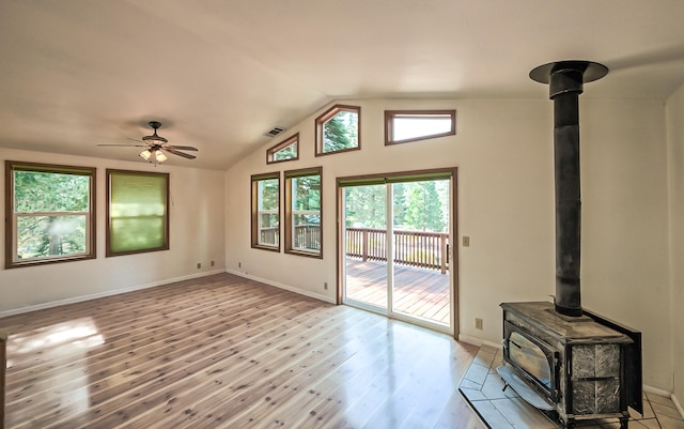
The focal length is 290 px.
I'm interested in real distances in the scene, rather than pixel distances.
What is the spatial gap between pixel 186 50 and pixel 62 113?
210cm

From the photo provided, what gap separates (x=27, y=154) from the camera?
171 inches

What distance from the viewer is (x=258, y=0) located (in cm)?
193

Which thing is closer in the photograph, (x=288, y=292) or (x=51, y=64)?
(x=51, y=64)

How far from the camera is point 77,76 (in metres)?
2.97

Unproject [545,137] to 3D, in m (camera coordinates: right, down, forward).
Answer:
(2.05, -0.78, 2.90)

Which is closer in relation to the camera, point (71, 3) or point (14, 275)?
point (71, 3)

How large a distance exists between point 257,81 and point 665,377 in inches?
197

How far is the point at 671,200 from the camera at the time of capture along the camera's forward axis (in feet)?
7.68

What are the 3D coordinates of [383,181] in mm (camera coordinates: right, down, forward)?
(580, -467, 4055)

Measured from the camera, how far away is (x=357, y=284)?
521 cm

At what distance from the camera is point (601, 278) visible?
267 cm

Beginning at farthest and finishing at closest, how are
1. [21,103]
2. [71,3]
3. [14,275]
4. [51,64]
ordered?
[14,275], [21,103], [51,64], [71,3]

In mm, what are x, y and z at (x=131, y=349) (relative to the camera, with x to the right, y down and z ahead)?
(-2339, 1500, 3203)

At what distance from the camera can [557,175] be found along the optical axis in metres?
2.24

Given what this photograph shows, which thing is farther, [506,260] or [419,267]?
[419,267]

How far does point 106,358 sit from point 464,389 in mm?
3548

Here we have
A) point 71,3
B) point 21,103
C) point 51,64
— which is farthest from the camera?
point 21,103

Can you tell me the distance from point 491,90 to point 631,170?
1394 mm

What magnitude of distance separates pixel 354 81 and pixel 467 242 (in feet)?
7.58

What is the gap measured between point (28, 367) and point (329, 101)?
4.71 meters

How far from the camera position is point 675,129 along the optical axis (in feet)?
7.36

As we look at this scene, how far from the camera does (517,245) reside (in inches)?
121
